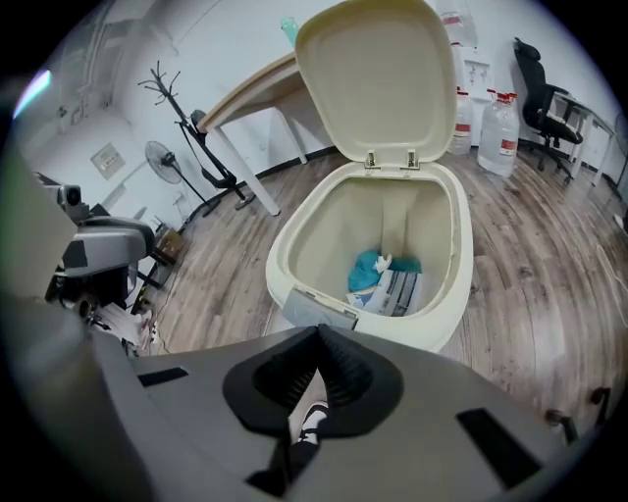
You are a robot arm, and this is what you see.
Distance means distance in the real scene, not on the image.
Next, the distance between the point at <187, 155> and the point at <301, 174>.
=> Approximately 2.23m
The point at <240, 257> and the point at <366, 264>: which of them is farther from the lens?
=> The point at <240, 257>
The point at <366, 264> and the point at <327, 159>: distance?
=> Approximately 1.59m
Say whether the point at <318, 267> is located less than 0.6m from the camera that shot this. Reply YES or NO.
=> YES
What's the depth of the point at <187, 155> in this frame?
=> Approximately 1.84m
